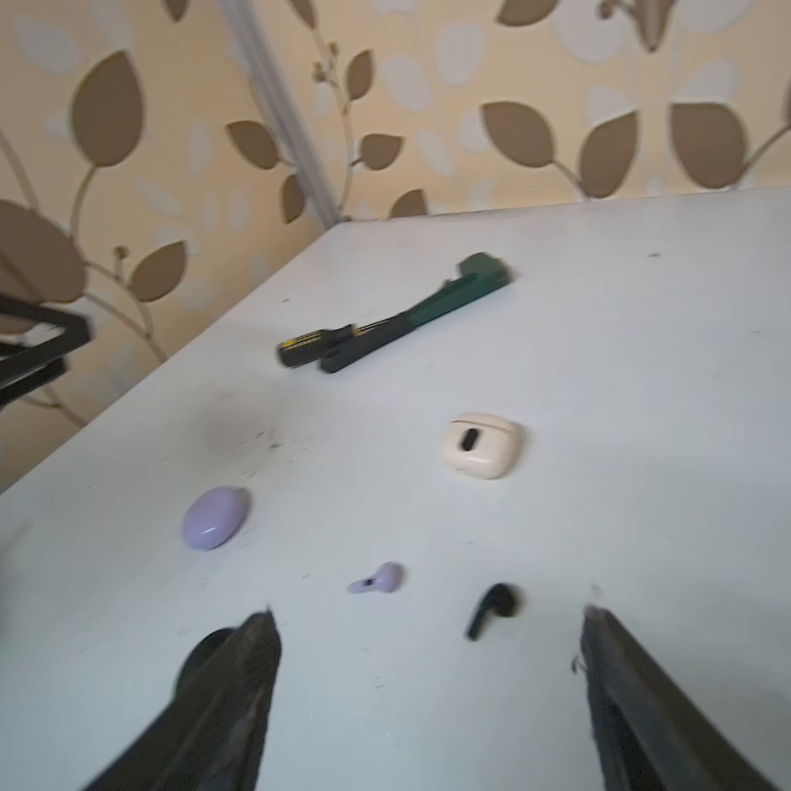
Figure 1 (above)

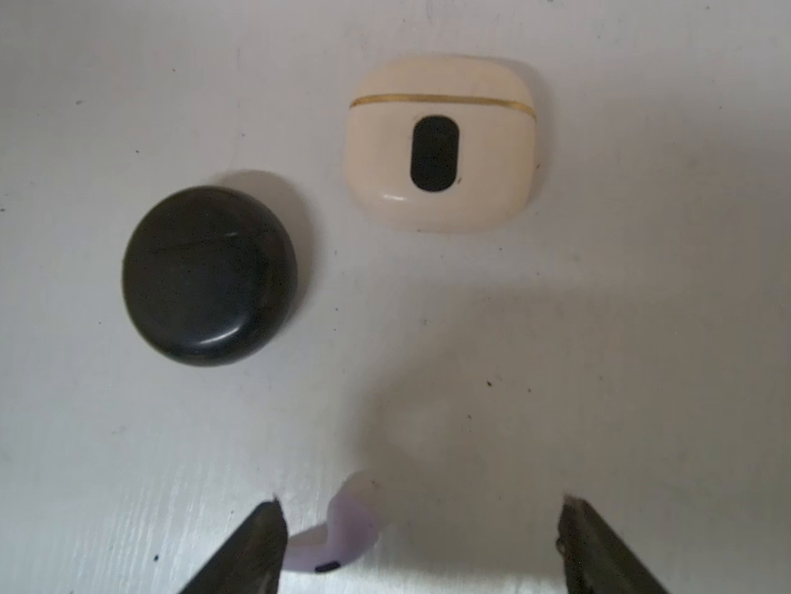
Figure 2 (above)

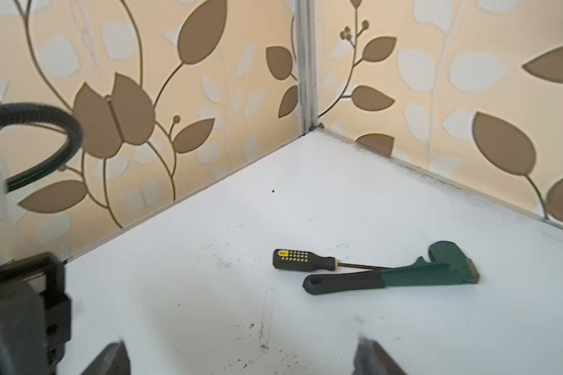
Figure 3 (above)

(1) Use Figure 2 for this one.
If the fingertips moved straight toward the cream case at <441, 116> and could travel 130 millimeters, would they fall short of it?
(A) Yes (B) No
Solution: (B)
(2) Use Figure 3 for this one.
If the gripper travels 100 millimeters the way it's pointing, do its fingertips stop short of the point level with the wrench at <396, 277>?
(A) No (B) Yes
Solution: (B)
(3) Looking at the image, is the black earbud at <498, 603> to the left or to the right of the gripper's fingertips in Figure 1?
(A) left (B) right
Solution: (B)
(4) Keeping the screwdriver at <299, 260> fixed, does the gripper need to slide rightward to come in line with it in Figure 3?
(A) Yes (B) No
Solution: (A)
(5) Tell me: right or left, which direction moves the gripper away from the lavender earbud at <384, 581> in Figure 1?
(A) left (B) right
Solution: (B)
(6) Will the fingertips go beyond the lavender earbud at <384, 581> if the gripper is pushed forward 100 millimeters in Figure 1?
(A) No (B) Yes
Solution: (A)
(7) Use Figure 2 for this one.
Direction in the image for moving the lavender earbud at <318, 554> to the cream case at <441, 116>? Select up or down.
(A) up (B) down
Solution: (A)
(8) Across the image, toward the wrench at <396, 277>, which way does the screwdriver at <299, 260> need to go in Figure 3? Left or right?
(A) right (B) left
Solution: (A)
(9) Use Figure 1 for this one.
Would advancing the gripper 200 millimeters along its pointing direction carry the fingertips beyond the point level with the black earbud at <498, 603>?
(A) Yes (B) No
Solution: (A)
